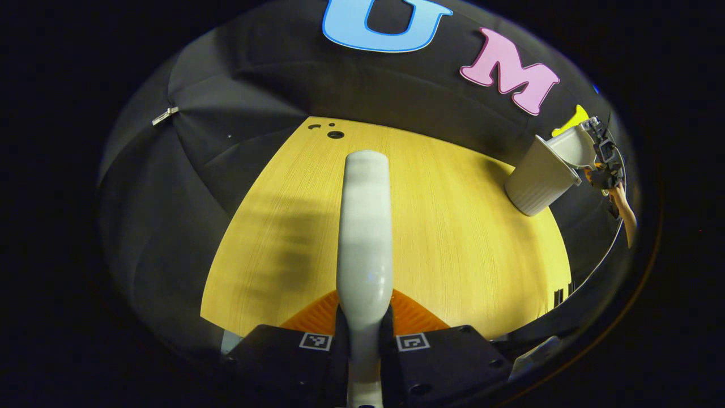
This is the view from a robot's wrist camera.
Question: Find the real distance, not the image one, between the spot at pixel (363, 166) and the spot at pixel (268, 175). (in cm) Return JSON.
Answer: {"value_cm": 37.3}

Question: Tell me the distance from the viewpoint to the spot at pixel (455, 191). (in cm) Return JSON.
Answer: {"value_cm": 48.2}

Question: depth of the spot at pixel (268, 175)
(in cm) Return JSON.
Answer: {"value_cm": 42.0}

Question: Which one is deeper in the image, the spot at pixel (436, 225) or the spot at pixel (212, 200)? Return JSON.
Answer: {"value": "spot at pixel (212, 200)"}

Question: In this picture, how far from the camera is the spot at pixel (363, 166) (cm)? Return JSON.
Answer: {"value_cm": 14.3}

